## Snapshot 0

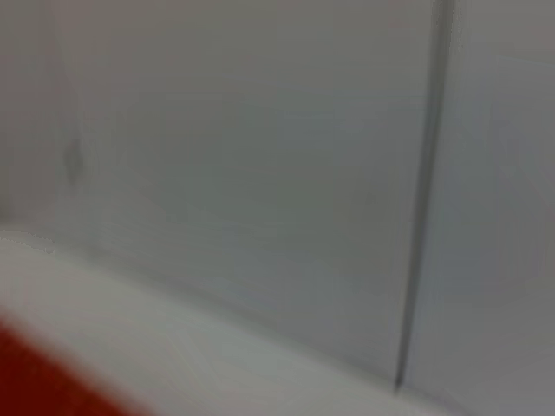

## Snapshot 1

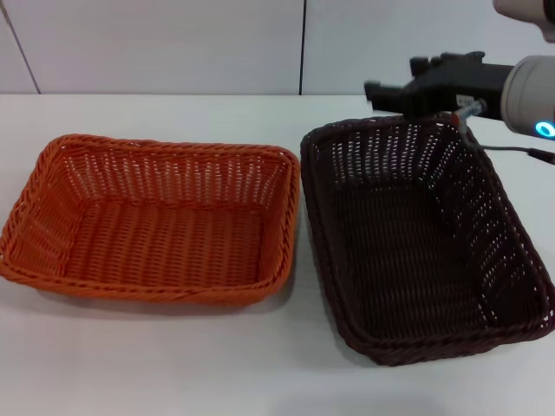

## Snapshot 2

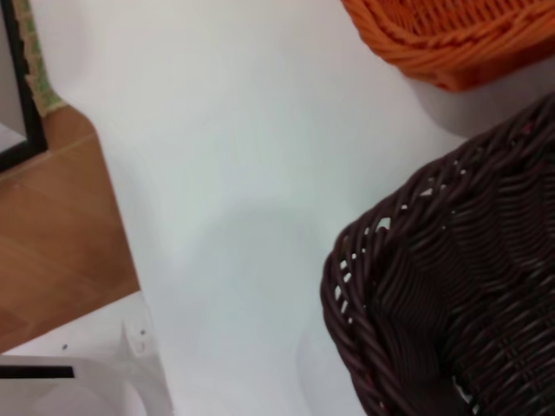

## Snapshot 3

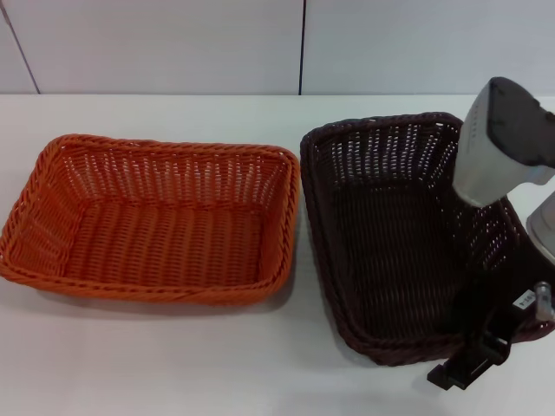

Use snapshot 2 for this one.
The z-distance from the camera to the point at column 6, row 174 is 1351 mm.
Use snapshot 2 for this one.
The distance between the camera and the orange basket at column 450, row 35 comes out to 222 mm.
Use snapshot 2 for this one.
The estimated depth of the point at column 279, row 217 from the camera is 325 mm.
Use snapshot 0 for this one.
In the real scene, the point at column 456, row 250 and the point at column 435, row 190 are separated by 47 mm, point to point.
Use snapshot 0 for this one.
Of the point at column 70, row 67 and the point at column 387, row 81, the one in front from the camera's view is the point at column 387, row 81.
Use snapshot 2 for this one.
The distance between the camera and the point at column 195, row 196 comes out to 342 mm.
